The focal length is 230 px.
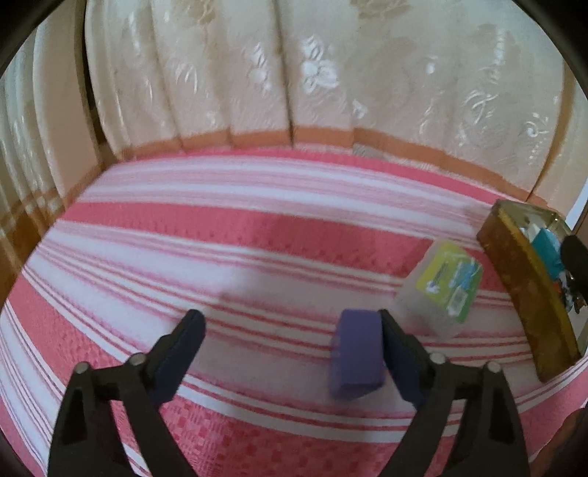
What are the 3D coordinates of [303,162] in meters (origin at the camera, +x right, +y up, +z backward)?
(0.021, 0.119, -0.287)

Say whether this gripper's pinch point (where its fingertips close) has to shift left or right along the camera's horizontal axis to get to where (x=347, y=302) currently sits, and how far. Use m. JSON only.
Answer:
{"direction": "right", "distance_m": 0.041}

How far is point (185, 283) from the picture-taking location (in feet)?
0.517

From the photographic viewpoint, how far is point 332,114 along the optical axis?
0.860 feet

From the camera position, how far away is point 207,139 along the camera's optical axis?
0.322m

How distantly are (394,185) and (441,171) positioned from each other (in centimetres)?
13.8

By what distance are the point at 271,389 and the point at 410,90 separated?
1.194 ft

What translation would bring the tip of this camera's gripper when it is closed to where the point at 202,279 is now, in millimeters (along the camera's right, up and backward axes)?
(-64, 13, -30)

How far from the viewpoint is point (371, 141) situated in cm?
30.6

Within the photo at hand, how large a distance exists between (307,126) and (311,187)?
113 mm

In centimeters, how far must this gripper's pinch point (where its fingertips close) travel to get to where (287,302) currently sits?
1.7

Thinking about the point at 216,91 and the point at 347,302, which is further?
the point at 216,91

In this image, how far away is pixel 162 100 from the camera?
0.858 feet

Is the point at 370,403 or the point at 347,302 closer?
the point at 370,403

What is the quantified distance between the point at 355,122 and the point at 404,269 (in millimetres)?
249

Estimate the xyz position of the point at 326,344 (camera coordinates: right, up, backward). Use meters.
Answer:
(0.024, -0.057, -0.127)

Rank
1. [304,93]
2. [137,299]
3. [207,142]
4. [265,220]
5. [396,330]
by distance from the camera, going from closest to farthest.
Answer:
[396,330] → [137,299] → [265,220] → [304,93] → [207,142]

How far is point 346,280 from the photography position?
0.522 ft

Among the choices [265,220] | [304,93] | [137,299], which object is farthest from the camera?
[304,93]

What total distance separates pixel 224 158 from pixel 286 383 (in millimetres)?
303

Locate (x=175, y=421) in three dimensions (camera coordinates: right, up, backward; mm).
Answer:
(-65, -99, -89)

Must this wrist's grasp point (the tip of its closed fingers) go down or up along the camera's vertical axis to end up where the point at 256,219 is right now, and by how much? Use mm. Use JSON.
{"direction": "up", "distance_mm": 63}

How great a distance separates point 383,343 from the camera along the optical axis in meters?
0.093

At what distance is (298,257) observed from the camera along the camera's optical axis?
17.4cm

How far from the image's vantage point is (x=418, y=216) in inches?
8.35

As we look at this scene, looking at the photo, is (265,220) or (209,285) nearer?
(209,285)

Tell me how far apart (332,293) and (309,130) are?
9.64 inches
